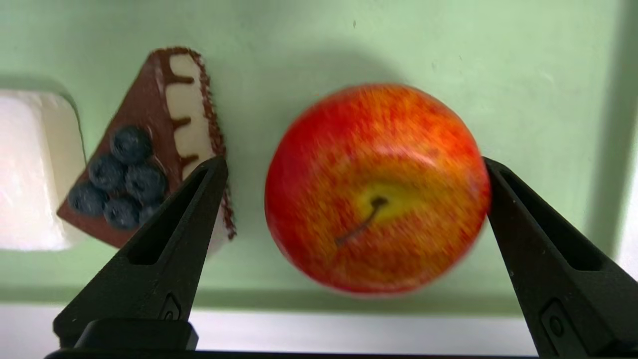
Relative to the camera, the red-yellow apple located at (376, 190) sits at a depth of 8.8 centimetres.
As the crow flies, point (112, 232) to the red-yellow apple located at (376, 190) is 11.9 centimetres.
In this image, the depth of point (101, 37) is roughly 16.5 centimetres.
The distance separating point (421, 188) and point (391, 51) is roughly 8.6 centimetres.
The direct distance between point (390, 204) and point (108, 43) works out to 16.8 centimetres.
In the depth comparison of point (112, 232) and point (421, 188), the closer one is point (421, 188).
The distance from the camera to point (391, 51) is 14.8 centimetres.
